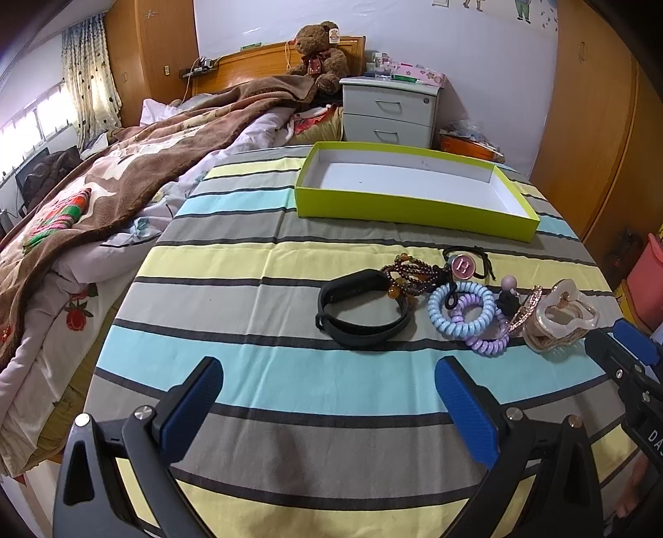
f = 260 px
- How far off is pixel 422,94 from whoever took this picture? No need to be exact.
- Pixel 422,94 sits about 0.72 m away.
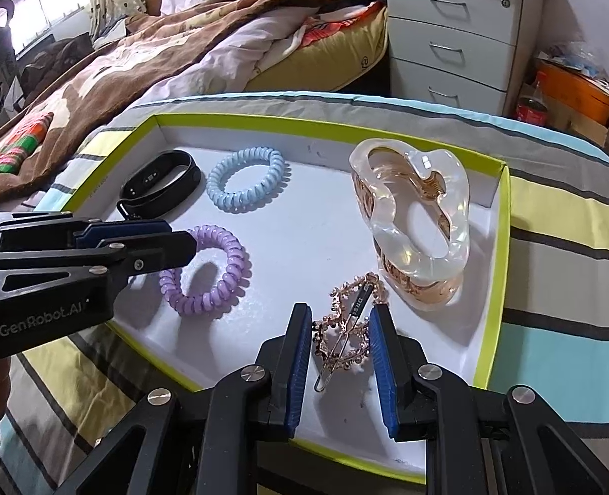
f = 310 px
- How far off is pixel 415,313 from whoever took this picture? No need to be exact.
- Pixel 415,313 sits about 0.13 m away.
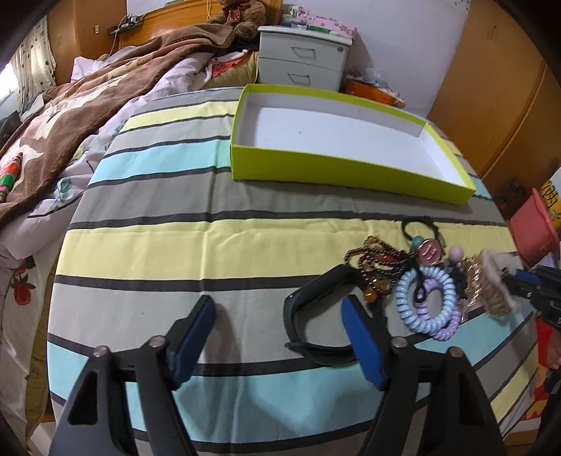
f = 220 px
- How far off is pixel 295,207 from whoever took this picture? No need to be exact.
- Pixel 295,207 sits about 0.16 m away.
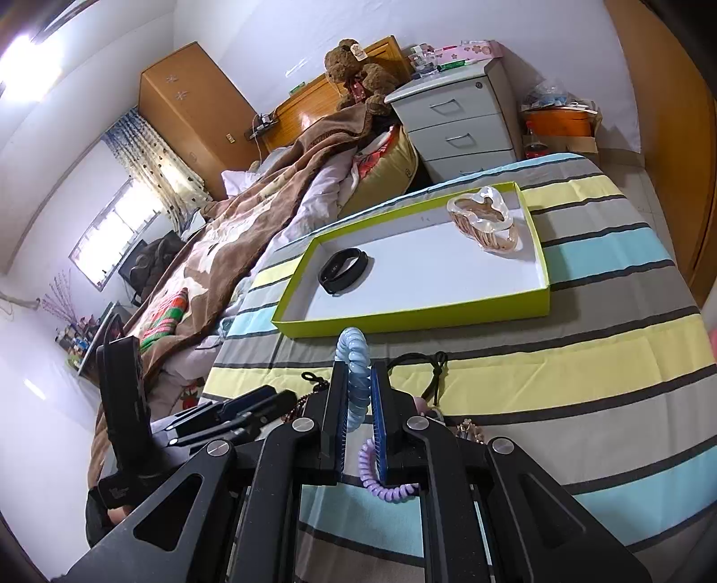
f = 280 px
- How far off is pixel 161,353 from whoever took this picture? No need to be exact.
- Pixel 161,353 sits about 0.57 m away.
